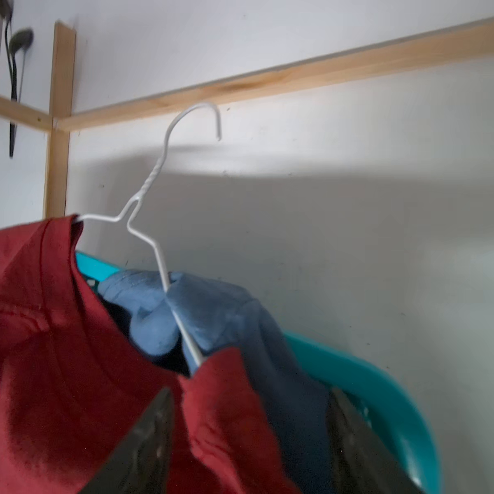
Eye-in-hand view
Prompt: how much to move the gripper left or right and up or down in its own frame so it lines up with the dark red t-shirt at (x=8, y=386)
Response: 5.3in left, 1.9in down

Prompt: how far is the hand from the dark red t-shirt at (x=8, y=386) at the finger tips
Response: 5.9in

